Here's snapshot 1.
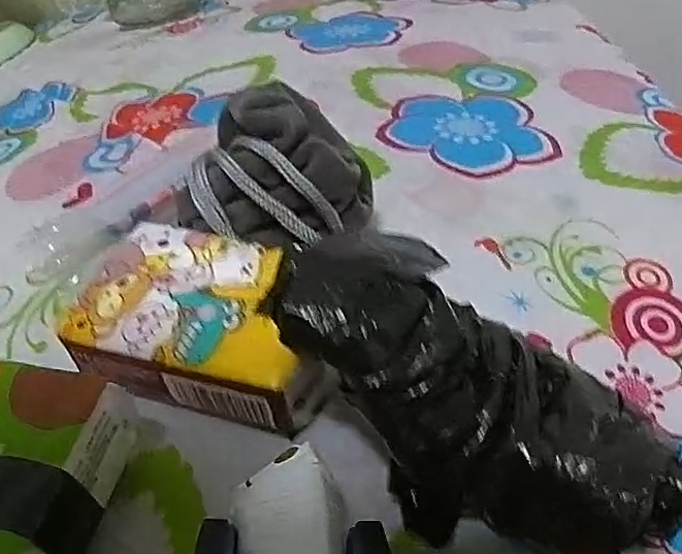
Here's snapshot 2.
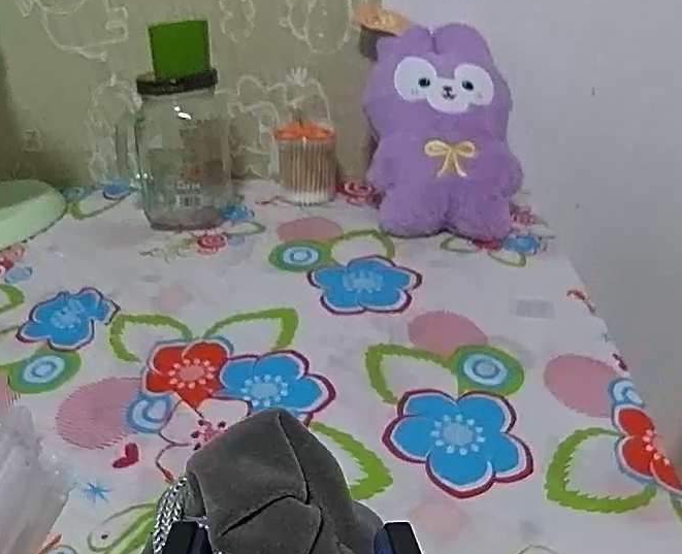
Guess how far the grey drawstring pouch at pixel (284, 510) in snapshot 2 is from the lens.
0.105 m
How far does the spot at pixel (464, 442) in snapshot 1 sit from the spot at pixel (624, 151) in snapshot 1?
0.193 m
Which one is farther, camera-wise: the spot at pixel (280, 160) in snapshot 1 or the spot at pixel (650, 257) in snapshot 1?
The spot at pixel (650, 257) in snapshot 1
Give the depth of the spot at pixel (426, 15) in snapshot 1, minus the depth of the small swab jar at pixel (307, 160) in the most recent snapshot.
-0.164 m
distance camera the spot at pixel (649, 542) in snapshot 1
0.123 m
